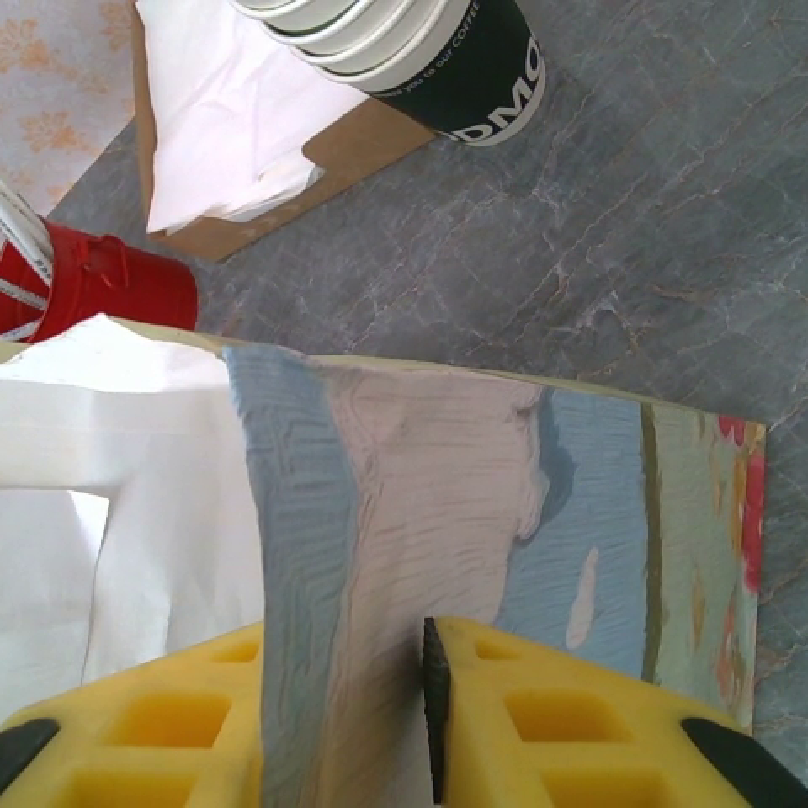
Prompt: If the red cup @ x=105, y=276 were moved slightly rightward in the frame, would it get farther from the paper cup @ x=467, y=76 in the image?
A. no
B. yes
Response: A

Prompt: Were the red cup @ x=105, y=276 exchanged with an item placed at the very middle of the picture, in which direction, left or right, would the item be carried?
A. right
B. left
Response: B

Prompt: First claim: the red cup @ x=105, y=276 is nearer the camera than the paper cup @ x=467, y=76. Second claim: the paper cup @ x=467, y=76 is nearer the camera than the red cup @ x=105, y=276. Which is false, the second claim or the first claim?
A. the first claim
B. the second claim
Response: A

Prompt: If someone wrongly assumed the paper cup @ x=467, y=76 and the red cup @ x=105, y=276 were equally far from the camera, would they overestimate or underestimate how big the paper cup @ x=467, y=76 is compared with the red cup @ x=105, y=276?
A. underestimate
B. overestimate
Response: B

